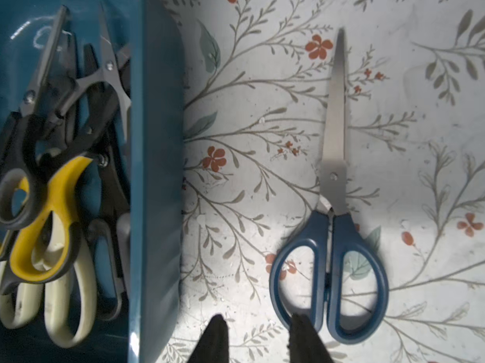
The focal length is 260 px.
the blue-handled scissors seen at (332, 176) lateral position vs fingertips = Right by 41 mm.
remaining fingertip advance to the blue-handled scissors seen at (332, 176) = 79 mm.
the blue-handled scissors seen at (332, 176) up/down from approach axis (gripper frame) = Up by 19 mm.
